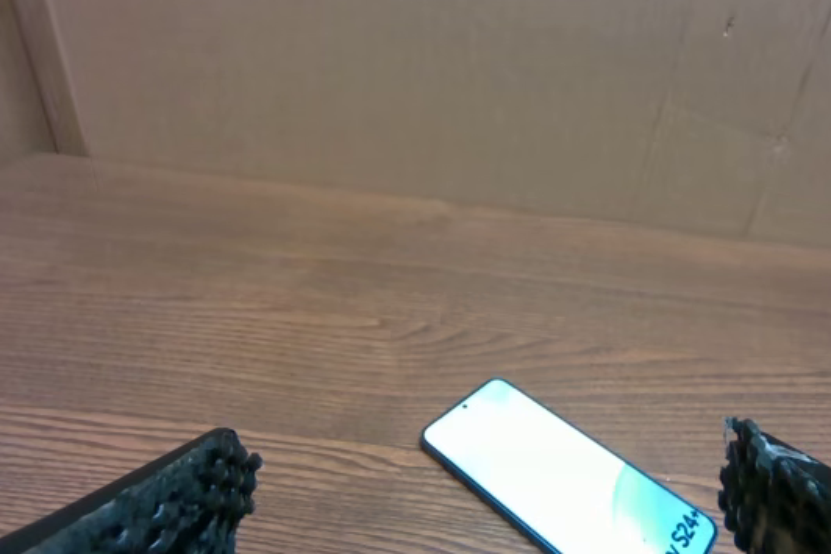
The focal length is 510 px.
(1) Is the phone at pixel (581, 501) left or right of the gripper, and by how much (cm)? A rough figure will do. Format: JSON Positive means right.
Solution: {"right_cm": 5}
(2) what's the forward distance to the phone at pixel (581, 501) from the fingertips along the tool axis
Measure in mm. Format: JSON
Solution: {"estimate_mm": 119}
